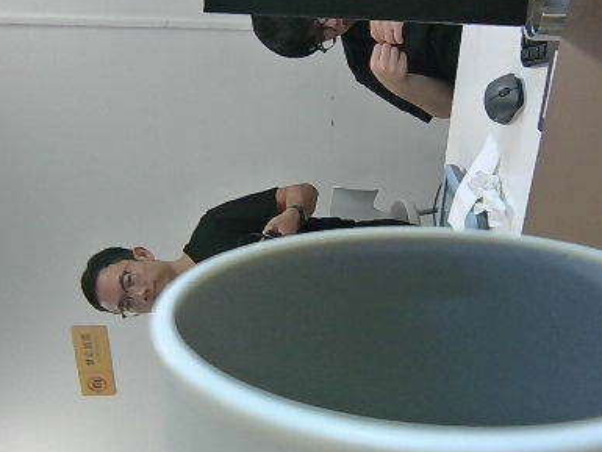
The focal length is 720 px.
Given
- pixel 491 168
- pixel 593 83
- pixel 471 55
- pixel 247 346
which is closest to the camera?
pixel 247 346

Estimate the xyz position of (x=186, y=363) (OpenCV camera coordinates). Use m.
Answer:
(-0.016, 0.019, 0.101)

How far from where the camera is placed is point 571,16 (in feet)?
2.225

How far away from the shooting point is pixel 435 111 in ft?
5.733

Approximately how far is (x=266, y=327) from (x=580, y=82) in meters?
0.607

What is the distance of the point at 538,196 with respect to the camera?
768 millimetres

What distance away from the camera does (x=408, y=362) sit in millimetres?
147

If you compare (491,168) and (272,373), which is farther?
(491,168)

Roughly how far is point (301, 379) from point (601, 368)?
5.9 cm

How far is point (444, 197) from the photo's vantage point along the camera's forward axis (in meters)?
1.422

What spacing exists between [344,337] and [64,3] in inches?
104.49

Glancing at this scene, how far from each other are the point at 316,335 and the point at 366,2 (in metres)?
0.597

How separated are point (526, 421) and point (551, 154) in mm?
637

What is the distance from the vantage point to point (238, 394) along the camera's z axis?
91 millimetres

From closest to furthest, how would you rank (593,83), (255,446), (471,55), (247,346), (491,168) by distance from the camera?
(255,446)
(247,346)
(593,83)
(491,168)
(471,55)

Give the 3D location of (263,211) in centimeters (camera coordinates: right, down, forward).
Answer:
(-10.5, -4.0, 206.1)

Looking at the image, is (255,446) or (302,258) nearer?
(255,446)

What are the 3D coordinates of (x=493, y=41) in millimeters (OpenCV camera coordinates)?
(329, -316, 1214)

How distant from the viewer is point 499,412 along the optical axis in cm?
14.5

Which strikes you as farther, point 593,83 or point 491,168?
point 491,168

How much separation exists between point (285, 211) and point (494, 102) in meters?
0.997

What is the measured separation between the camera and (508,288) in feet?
0.468

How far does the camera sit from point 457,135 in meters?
1.435
